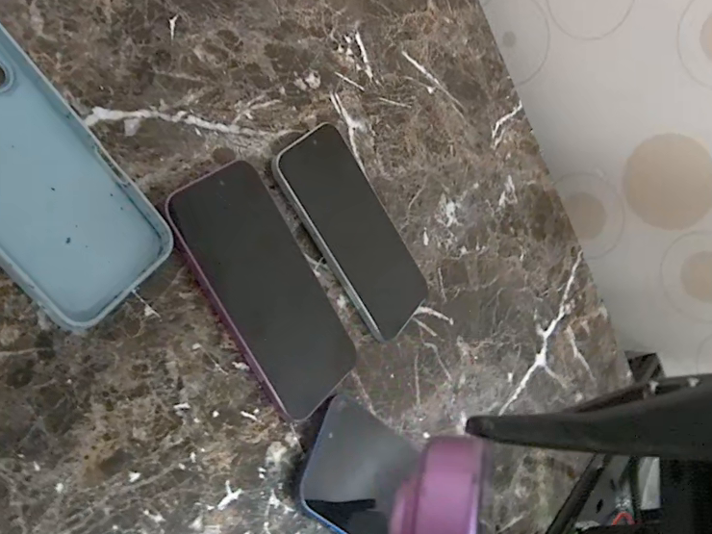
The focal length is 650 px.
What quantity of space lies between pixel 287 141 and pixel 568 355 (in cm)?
35.4

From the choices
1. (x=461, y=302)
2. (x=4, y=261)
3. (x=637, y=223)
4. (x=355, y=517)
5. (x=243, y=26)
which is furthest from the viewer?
(x=637, y=223)

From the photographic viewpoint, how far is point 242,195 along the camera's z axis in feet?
1.330

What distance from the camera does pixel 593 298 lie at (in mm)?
697

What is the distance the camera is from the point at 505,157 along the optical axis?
0.647m

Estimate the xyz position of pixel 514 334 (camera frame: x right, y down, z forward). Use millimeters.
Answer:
(146, 57, 576)

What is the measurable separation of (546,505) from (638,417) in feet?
1.399

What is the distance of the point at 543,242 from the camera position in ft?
2.148

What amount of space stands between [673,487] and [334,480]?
234 mm

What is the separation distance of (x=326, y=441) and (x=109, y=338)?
0.456 ft

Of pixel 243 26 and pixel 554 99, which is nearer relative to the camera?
pixel 243 26

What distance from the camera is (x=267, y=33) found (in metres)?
0.470

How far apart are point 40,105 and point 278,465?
0.725ft

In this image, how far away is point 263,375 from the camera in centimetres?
38.7

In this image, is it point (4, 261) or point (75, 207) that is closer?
point (4, 261)

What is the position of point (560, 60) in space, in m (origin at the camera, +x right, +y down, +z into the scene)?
(0.244, -0.228, 0.736)

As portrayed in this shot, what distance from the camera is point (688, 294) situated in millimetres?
723

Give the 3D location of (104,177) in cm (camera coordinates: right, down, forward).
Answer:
(-13.1, -4.5, 35.9)

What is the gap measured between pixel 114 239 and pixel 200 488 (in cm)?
13.0

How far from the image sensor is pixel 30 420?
1.018ft

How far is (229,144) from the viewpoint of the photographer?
0.423 metres

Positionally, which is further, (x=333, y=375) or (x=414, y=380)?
(x=414, y=380)

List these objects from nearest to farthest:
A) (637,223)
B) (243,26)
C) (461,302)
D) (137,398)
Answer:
(137,398) → (243,26) → (461,302) → (637,223)
